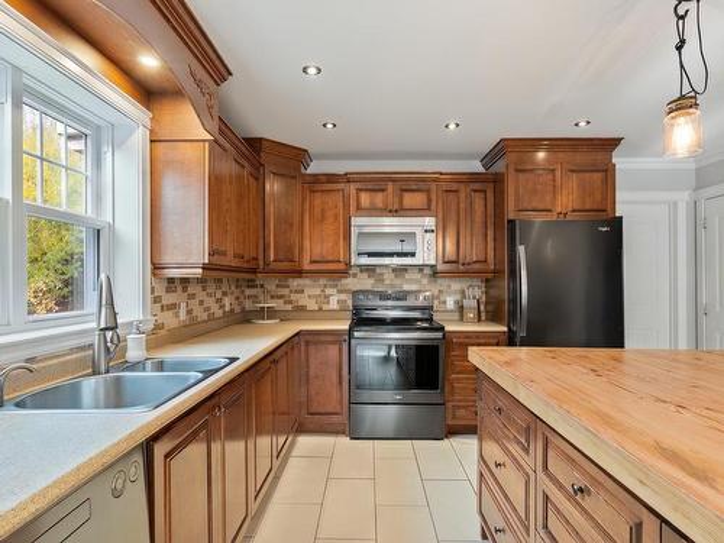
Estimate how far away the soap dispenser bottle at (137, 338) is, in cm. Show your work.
Edge pixels: (136, 320), (136, 362)
Actual size ~ 19.2 cm
Size in pixels = 362 - 320 = 42 px
Focal length ~ 420 px
Depth = focal length * actual size / size in pixels = 420 * 19.2 / 42 = 192.0 cm
